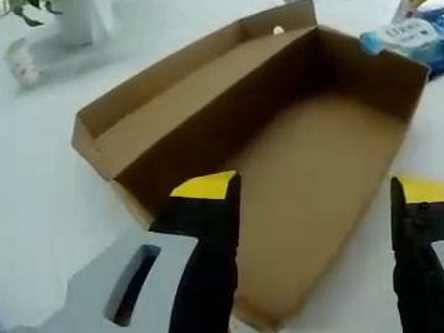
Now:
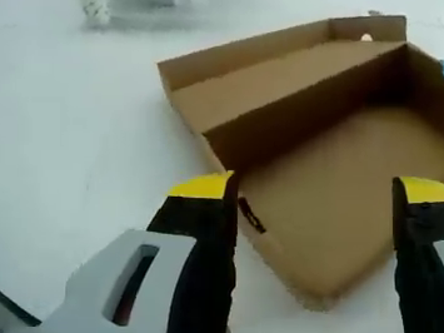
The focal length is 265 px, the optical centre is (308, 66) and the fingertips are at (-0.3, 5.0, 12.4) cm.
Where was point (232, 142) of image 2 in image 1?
[151, 175]
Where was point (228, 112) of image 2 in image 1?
[141, 145]
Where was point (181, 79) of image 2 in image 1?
[103, 122]
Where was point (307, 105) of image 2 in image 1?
[222, 117]
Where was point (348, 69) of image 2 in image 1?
[257, 68]
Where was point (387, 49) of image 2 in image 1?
[295, 38]
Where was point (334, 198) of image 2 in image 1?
[272, 206]
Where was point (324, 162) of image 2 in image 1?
[255, 170]
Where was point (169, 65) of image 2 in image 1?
[87, 112]
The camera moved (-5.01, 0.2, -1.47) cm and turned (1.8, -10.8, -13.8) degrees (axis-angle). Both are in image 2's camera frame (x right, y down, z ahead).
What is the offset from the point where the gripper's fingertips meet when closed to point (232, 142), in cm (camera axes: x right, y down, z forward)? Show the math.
Match in image 1: (151, 175)
Lens distortion: too large to triangulate
Depth by eye: about 21.4 cm
Right of the camera: about -6.6 cm
Down from the camera: about 6.5 cm
Offset = (right, down, depth) - fingertips = (-6.6, 6.5, 21.4) - (-0.3, 5.0, 12.4) = (-6.3, 1.5, 9.0) cm
Between the fingers? no
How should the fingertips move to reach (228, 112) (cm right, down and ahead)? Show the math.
Match in image 1: (141, 145)
Lens distortion: too large to triangulate
Depth by eye: about 21.6 cm
Right of the camera: about -6.8 cm
Down from the camera: about 3.9 cm
Offset = (right, down, depth) - fingertips = (-6.8, 3.9, 21.6) - (-0.3, 5.0, 12.4) = (-6.5, -1.1, 9.2) cm
Between the fingers? no
